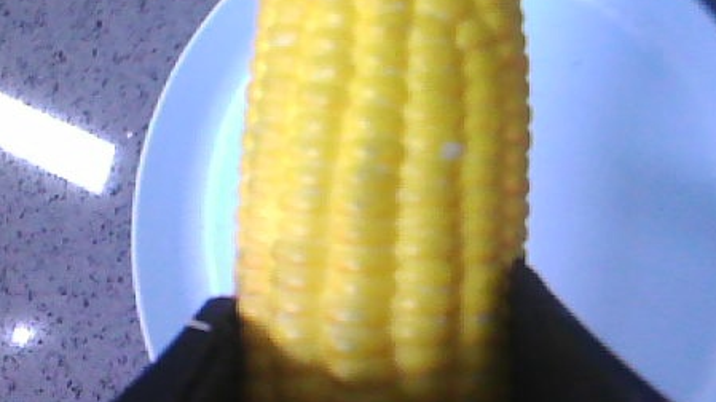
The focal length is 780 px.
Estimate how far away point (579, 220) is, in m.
0.207
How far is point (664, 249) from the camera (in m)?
0.197
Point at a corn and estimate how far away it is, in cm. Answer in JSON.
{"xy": [381, 193], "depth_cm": 9.5}
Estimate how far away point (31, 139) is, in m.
0.296
